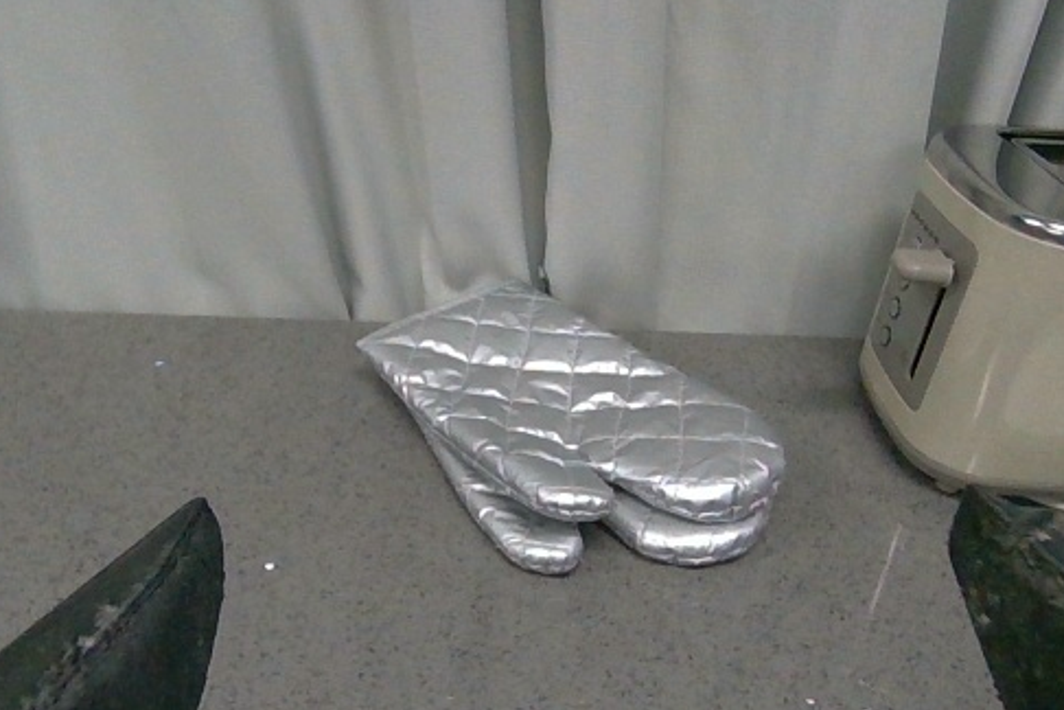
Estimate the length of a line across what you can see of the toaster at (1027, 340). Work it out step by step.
Physical span ≈ 22.1 cm
Edge pixels: (1027, 132), (1027, 494)
Span in pixels = 494 - 132 = 362 px
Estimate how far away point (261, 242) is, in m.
0.657
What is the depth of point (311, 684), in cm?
41.0
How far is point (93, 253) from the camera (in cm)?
66.7
